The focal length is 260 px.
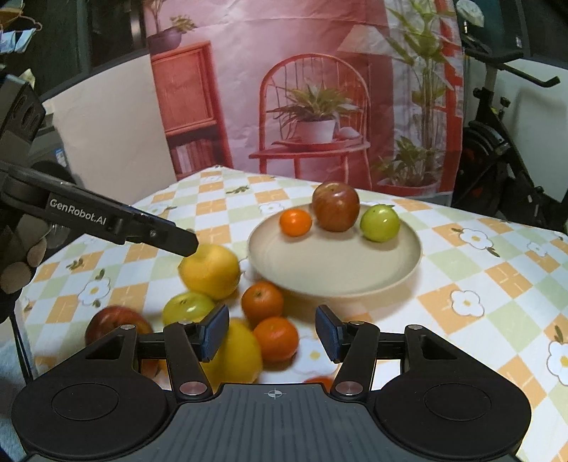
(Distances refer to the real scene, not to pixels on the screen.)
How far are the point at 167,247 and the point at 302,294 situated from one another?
11.8cm

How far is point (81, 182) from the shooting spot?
3.590 feet

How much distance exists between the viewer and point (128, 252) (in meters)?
0.371

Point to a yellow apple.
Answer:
(209, 270)

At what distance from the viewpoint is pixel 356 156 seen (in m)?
0.946

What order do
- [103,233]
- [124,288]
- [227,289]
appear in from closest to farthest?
[103,233] → [227,289] → [124,288]

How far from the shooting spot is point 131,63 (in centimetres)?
85.3

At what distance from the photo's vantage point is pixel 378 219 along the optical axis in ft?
0.952

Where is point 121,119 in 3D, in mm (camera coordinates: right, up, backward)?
(-706, 603, -991)

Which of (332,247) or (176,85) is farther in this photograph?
(176,85)

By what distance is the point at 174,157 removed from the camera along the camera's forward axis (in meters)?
0.855

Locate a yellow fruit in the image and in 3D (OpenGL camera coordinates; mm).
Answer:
(238,351), at (-22, -66, -161)

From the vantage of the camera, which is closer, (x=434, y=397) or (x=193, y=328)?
(x=434, y=397)

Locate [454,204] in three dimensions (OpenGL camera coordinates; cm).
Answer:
(96.5, 23.5, -114.5)

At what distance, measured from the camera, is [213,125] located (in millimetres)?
820

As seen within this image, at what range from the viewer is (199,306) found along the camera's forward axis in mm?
208

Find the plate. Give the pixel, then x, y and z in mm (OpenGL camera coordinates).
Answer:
(337,263), at (73, -17, -290)

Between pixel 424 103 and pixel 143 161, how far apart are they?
1.284m

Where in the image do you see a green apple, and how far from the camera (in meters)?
(187, 307), 0.206 meters

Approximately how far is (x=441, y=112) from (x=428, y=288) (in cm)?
104.1

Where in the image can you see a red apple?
[113,321]

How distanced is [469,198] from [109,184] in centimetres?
182.3
